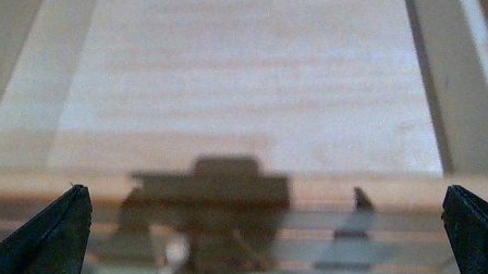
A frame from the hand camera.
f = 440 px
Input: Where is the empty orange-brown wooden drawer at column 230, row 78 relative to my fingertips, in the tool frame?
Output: 8 mm to the left / 85 mm down / 233 mm forward
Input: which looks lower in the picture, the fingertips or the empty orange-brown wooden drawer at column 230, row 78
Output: the fingertips
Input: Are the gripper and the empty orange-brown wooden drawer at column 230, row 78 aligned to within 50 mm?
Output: no
